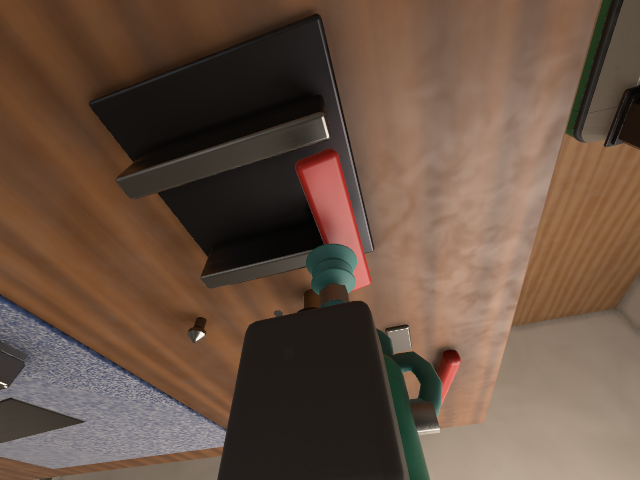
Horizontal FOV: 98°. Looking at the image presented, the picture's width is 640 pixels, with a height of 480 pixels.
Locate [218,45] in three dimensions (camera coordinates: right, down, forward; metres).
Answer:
(-0.058, -0.111, 0.158)

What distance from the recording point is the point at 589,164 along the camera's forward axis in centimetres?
103.6

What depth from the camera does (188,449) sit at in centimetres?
64.8

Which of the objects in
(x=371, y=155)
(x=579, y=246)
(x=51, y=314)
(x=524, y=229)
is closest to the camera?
(x=371, y=155)

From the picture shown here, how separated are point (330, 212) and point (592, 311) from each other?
2286 mm

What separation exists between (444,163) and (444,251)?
95mm

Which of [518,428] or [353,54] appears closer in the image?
[353,54]

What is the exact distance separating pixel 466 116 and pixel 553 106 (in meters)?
0.057

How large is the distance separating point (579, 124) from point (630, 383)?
147.4 centimetres

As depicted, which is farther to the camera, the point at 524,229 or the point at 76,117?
the point at 524,229

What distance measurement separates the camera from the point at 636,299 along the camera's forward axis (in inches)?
59.26

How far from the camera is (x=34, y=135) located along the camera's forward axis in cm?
18.6

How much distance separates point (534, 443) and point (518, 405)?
16.4cm

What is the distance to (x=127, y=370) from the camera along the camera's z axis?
400mm

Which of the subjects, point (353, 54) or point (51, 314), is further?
point (51, 314)

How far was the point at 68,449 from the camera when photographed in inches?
24.29

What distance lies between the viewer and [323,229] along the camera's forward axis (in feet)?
0.461

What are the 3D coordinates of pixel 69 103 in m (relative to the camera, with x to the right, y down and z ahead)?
(-0.158, -0.086, 0.174)

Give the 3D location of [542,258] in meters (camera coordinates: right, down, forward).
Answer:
(1.089, 0.091, 1.355)

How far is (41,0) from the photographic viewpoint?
0.469 feet

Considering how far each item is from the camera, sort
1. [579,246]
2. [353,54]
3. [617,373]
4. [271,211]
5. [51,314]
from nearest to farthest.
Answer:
[353,54] → [271,211] → [51,314] → [579,246] → [617,373]

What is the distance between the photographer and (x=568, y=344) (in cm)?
158.6

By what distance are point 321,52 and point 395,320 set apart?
0.292m
